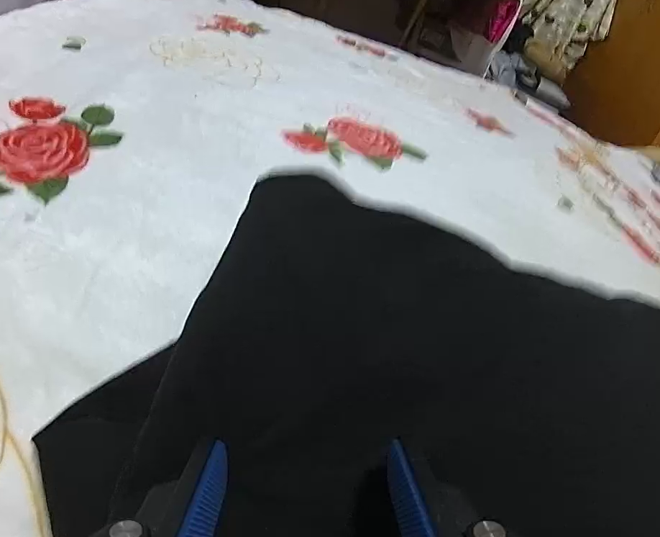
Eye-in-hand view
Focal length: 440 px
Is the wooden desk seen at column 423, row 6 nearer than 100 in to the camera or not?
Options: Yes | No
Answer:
Yes
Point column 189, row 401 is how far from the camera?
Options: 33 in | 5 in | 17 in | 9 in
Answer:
5 in
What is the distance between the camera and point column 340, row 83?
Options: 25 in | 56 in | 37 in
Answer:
25 in
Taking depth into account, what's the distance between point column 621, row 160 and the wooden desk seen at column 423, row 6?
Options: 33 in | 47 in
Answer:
33 in
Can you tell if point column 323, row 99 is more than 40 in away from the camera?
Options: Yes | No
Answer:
No
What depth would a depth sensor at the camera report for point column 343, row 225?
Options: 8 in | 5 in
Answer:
8 in
